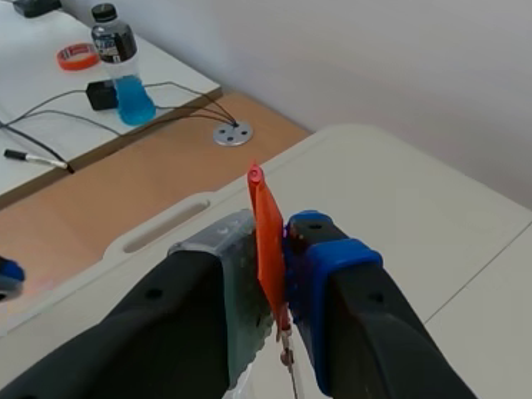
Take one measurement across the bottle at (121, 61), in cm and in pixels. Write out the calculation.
Real size ≈ 22.9 cm
Edge pixels: (101, 4), (144, 124)
Size in pixels = √((144 − 101)² + (124 − 4)²) = 127 px
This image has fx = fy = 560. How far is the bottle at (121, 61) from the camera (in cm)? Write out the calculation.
Distance from the camera = focal length × real size ÷ size in pixels = 560 × 22.9 ÷ 127 = 101.0 cm
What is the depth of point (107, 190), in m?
0.957
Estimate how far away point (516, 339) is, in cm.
47.7
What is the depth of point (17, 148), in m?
1.035
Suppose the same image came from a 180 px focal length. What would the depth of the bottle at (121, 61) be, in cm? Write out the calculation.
Distance from the camera = focal length × real size ÷ size in pixels = 180 × 22.9 ÷ 127 = 32.5 cm
